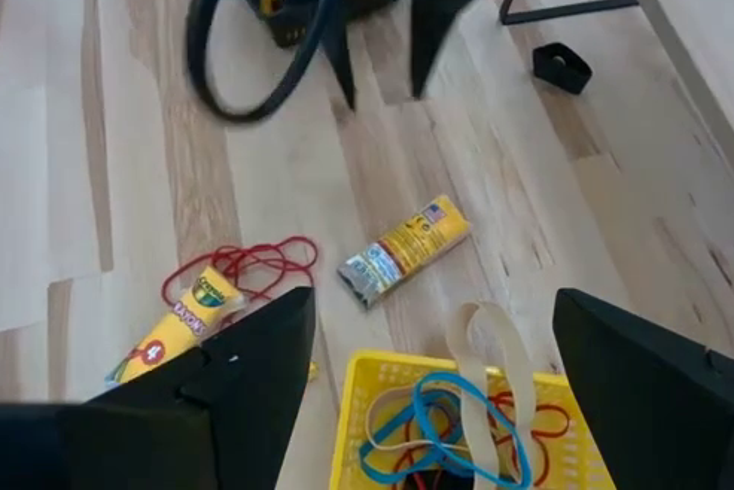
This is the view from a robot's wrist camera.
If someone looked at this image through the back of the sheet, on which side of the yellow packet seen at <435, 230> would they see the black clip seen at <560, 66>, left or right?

left

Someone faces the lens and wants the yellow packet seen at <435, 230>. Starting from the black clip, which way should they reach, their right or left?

right

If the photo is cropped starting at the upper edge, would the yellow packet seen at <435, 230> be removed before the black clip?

no

